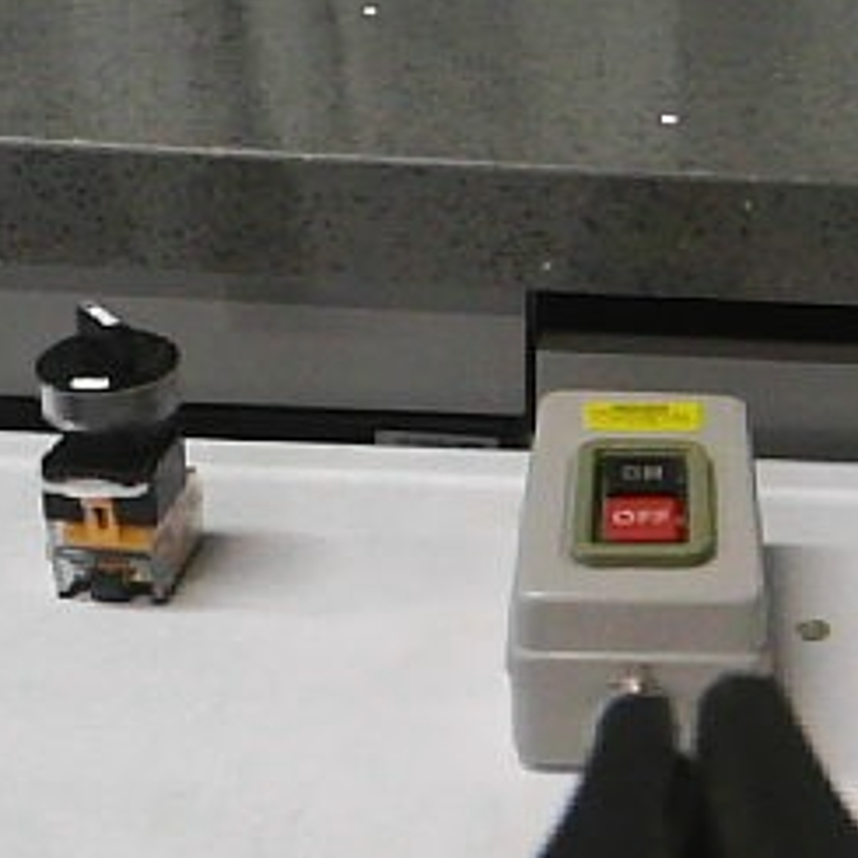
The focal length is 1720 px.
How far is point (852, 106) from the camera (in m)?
0.566
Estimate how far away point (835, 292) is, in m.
0.509
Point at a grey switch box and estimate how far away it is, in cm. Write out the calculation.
Pixel: (639, 590)
Endpoints: (516, 579), (765, 579)
Apparent size = 765 - 516 = 249 px
Physical size ≈ 5.6 cm
Depth = focal length * physical size / apparent size = 1720 * 5.6 / 249 = 38.7 cm
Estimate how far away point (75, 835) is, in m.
0.376
